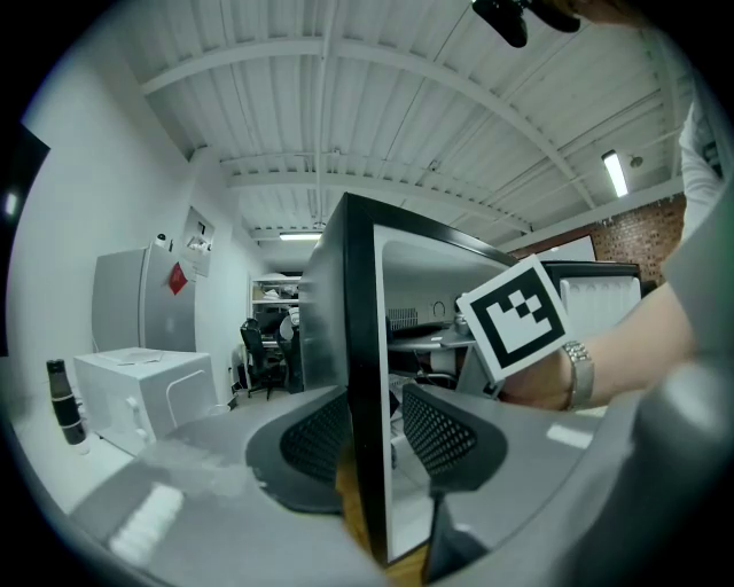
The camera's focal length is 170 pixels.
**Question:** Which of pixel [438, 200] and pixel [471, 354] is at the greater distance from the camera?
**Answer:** pixel [438, 200]

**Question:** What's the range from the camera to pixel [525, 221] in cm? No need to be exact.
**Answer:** 287 centimetres

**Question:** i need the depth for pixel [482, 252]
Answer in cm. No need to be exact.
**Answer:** 19 centimetres

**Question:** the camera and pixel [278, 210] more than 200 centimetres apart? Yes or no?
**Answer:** yes

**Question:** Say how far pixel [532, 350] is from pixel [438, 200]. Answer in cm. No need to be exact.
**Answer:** 283 centimetres

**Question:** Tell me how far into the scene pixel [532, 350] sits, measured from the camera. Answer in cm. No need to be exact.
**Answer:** 9 centimetres

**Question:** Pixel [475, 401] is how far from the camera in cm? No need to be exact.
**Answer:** 7 centimetres

